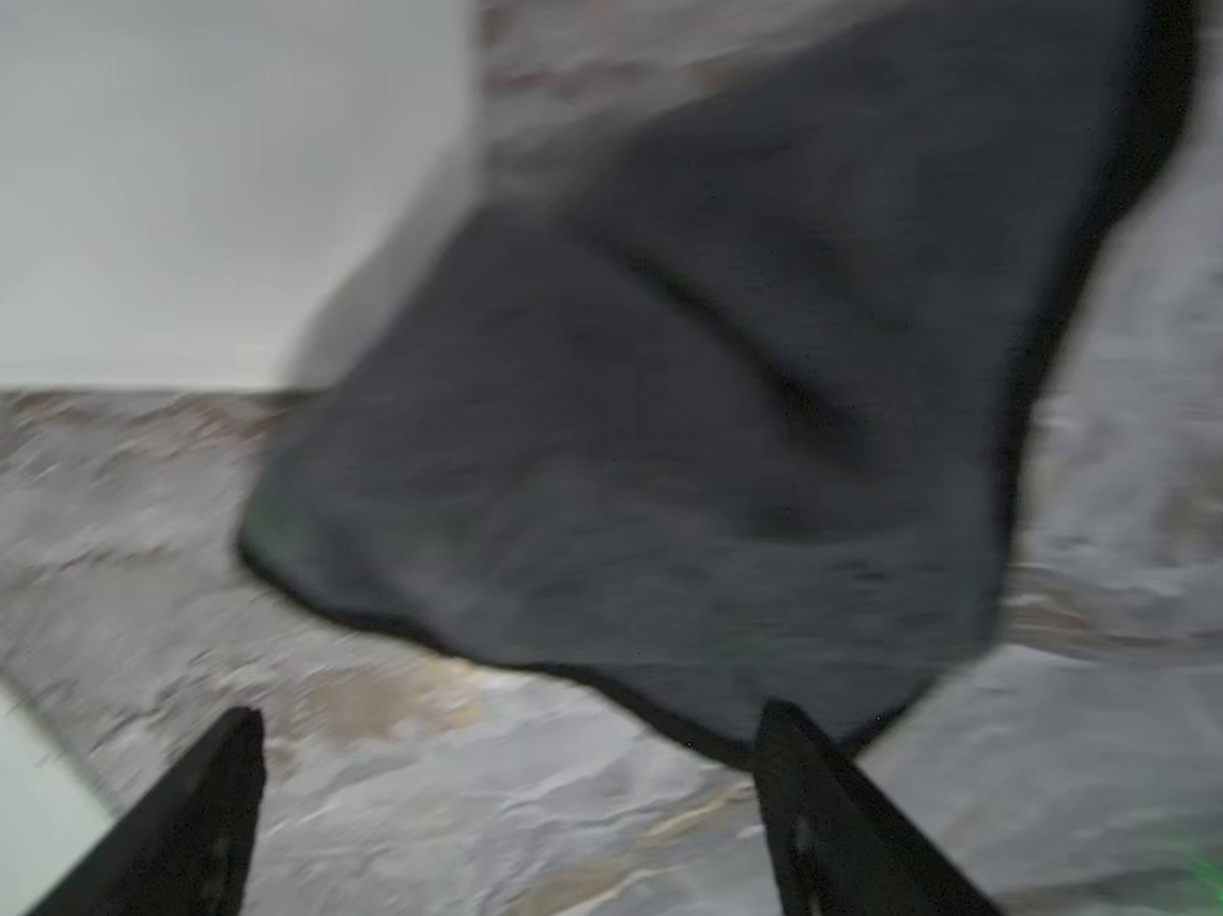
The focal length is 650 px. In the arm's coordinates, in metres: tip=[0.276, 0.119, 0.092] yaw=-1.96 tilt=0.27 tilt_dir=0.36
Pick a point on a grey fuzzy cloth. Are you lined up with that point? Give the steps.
Grey fuzzy cloth: pixel (797, 274)
Where the gripper would land: (587, 498)
Gap right in the image ≈ 0.048 m
Gap up in the image ≈ 0.057 m
Image right, in the arm's axes = (cos(yaw), sin(yaw)) = (cos(-1.96), sin(-1.96)) = (-0.379, -0.925)
Image up, in the arm's axes = (-sin(yaw), cos(yaw)) = (0.925, -0.379)
Move = gap right · image right + gap up · image up = 0.048 · (-0.379, -0.925) + 0.057 · (0.925, -0.379) = (0.035, -0.066) m
Goal = tip + move = (0.276, 0.119) + (0.035, -0.066) = (0.311, 0.053) m
Length of the move = √(0.035² + (-0.066)²) = 0.075 m
Lined up (within 0.02 m)? 0.075 ≥ 0.02, so no
